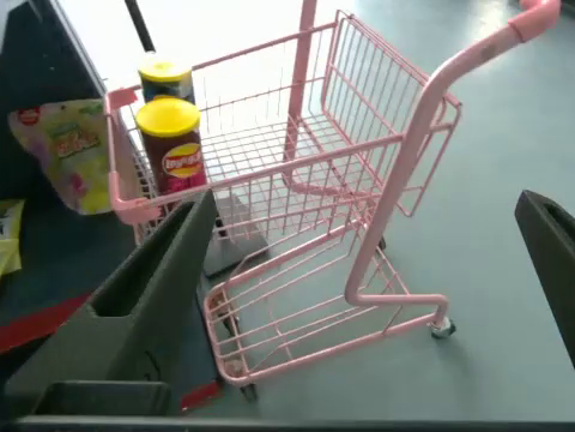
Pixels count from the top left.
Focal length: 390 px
the yellow lid at pixel (x=169, y=115) width (real) ... 2.6 in
depth reading for the yellow lid at pixel (x=169, y=115) ... 17.3 in
